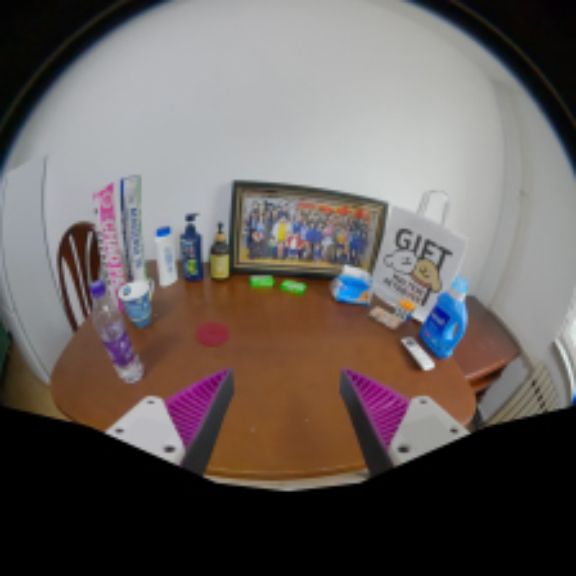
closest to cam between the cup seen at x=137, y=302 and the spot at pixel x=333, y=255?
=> the cup seen at x=137, y=302
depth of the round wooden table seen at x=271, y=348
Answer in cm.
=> 53.6 centimetres
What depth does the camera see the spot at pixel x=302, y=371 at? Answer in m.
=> 0.484 metres
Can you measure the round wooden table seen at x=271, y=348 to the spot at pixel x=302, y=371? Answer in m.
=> 0.099 metres
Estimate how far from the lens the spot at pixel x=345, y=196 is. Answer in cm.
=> 77.5 centimetres
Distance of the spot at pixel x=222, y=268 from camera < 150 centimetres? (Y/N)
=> Y
